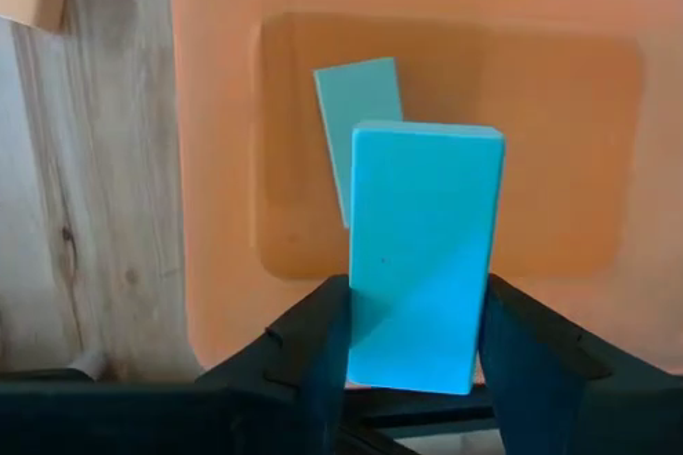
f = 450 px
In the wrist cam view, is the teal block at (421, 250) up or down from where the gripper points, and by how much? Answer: Up by 0.019 m
